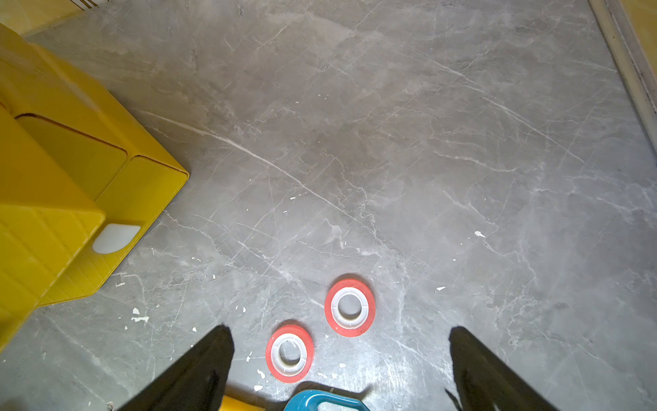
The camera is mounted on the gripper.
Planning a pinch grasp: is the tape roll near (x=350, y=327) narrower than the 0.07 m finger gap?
yes

